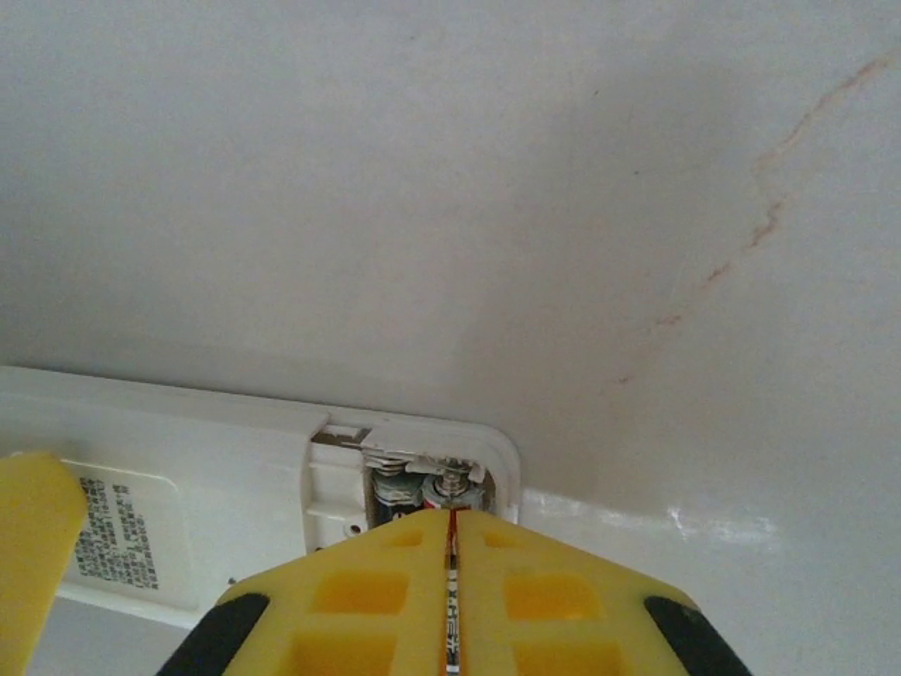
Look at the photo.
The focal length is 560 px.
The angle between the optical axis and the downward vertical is 24 degrees.
